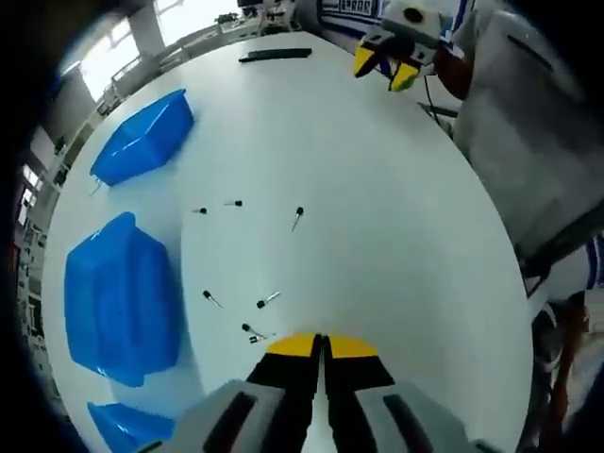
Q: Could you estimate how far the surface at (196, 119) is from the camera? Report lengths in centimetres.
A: 21.1
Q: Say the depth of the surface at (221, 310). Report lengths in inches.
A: 5.1
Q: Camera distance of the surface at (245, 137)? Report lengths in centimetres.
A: 18.8
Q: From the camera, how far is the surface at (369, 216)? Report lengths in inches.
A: 6.1
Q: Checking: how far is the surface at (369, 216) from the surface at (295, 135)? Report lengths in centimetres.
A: 11.8
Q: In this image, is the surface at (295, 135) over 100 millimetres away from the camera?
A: yes
